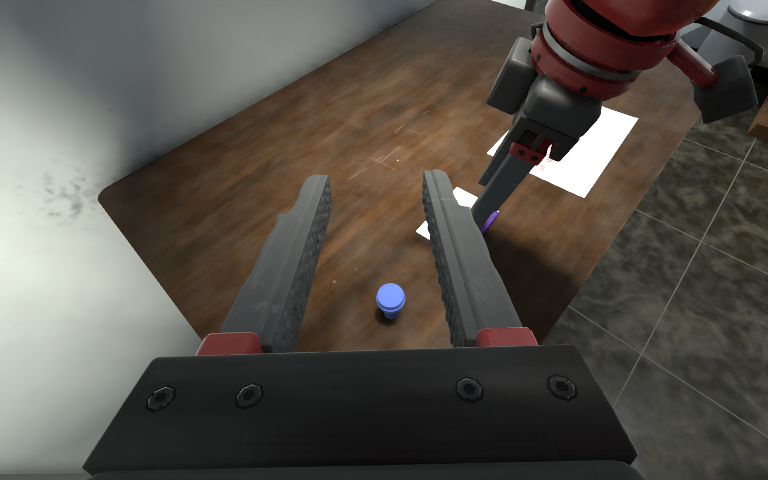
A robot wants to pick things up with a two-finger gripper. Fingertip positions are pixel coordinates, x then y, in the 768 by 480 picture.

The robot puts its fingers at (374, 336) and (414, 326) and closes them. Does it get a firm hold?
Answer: No

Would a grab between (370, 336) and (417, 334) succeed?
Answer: No

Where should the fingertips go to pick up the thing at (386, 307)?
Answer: [[368, 309], [413, 305]]

